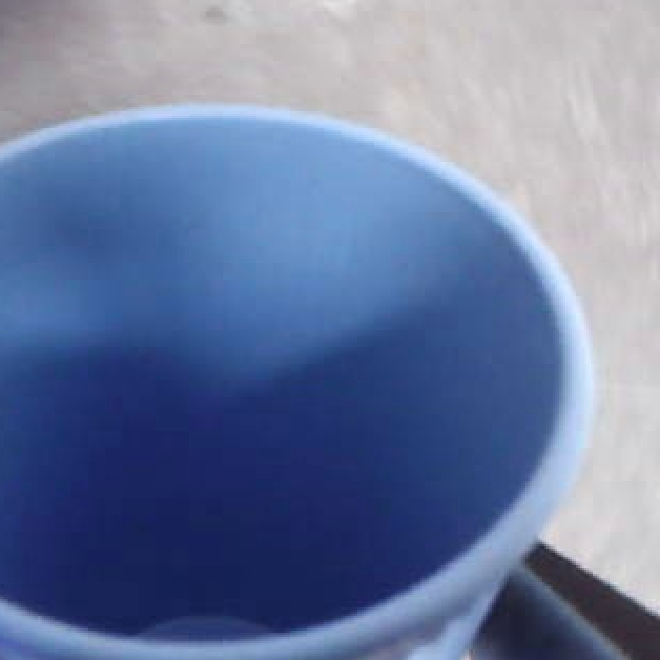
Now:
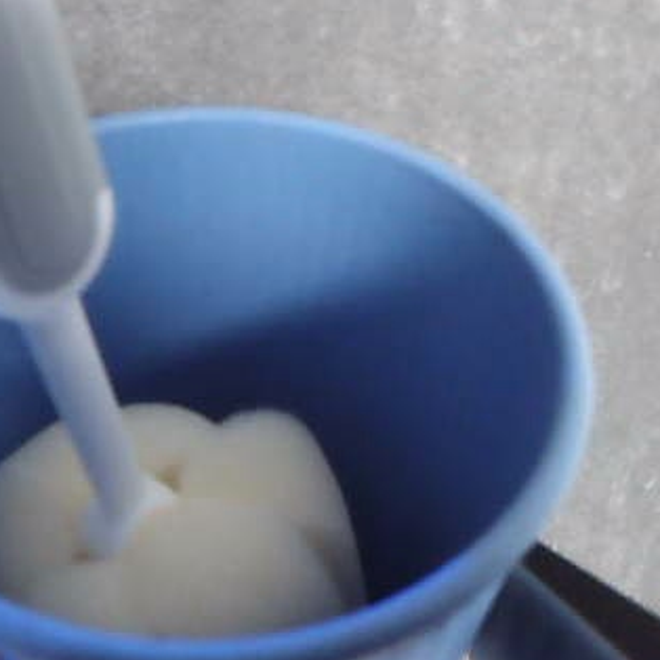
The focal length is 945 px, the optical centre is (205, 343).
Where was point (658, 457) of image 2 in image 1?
[626, 59]
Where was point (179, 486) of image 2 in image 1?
out of view
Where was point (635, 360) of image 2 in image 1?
out of view
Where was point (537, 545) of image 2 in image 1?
on the gripper
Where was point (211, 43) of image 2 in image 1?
out of view
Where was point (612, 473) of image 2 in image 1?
[566, 93]
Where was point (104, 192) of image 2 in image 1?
moved
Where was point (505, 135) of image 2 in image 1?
out of view
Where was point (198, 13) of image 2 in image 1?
out of view
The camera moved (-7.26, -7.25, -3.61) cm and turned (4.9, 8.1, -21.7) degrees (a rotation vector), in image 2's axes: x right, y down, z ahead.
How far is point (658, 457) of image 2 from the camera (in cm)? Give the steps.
Same point in image 1: (626, 59)
Lens distortion: small
Corrected for the turn = (626, 59) rotated by (-4.9, -8.1, 21.7) degrees = (526, 295)
Parallax in y = 295 - 457 = -162 px
Pixels from centre = 295 - 343 = -48 px
Depth = (focal length · move down - pixels from centre · move ahead) / parallax = (945 · (-7.25) - (-48) · (-3.61)) / (-162) = (-6851.25 - 173.28) / (-162) = -7024.53 / (-162) = 43.4 cm
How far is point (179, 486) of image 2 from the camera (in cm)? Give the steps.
Same point in image 1: out of view, so can't triangulate
Depth by eye ≈ 11.6 cm
